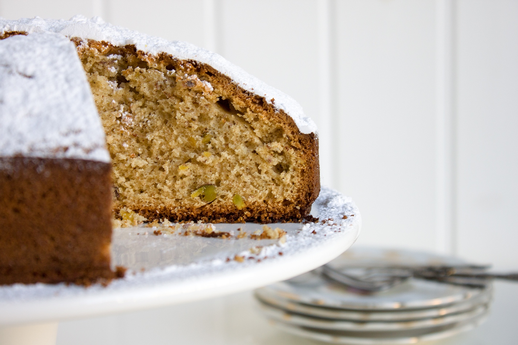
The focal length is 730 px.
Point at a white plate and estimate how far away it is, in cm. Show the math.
Position in the image: (373, 315)
Edges: (255, 295), (487, 303)
Apparent span = sqrt((487 - 255)**2 + (303 - 295)**2) = 232 px
True span ~ 18.7 cm
Depth = focal length * true span / apparent span = 730 * 18.7 / 232 = 58.8 cm
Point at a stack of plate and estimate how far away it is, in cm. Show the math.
Position in the image: (375, 310)
Edges: (259, 304), (489, 302)
Apparent span = sqrt((489 - 259)**2 + (304 - 302)**2) = 230 px
True span ~ 19.0 cm
Depth = focal length * true span / apparent span = 730 * 19.0 / 230 = 60.3 cm
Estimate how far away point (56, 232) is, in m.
0.40
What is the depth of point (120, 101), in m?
0.53
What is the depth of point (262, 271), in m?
0.38
